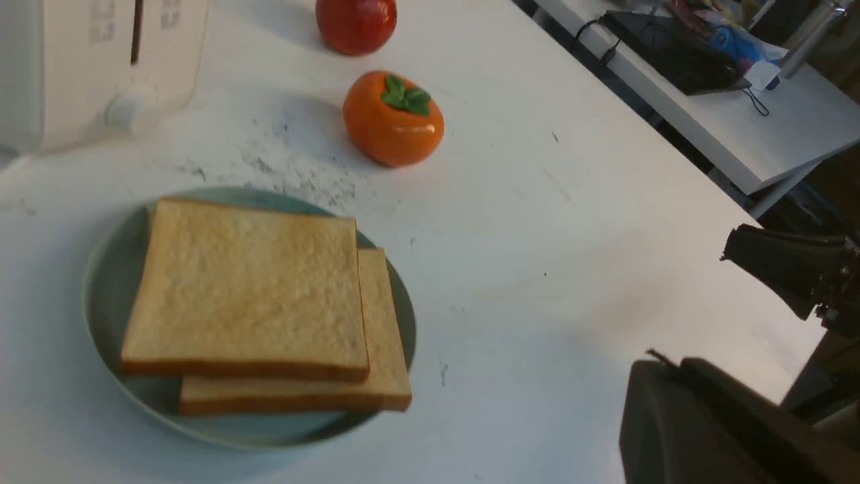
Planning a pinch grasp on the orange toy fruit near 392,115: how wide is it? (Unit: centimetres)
8.4 cm
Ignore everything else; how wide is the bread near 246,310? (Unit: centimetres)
10.9 cm
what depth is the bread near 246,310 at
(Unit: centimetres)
30.2 cm
